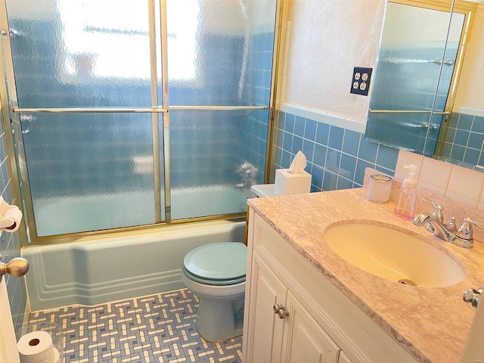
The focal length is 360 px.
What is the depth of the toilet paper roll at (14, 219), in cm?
88.0
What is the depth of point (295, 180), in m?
1.849
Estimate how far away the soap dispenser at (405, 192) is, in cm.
127.4
